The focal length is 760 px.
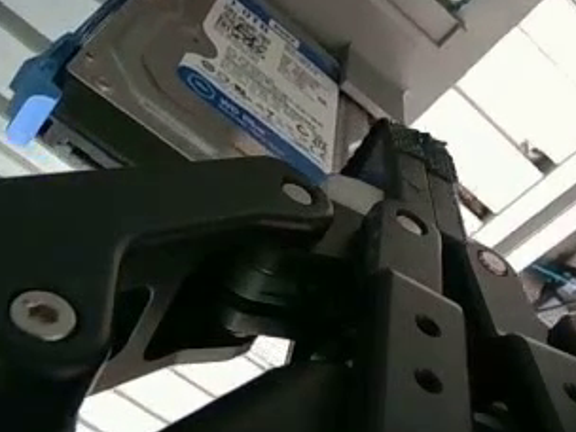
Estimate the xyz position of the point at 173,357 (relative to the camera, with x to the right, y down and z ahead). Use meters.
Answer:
(-0.017, 0.021, 0.113)

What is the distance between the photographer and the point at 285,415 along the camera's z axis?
0.258 ft

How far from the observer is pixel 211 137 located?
8.24 inches

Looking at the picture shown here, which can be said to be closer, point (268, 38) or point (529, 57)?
point (268, 38)

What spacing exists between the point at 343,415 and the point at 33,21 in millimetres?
312

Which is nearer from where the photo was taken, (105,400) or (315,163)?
(315,163)

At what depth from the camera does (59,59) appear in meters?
0.199

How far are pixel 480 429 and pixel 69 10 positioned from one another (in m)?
0.303

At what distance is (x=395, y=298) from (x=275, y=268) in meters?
0.021

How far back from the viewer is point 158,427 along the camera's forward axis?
48.7 centimetres

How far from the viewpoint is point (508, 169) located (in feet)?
1.193

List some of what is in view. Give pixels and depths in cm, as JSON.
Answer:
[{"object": "disk", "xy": [205, 76], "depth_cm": 23.2}]

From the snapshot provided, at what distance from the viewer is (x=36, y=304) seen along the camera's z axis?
0.245 feet

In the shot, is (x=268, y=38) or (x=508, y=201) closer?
(x=268, y=38)

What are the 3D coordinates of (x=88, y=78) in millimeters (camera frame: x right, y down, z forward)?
(-49, -34, 189)

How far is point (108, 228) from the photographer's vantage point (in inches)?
3.47

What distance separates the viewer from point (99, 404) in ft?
1.575
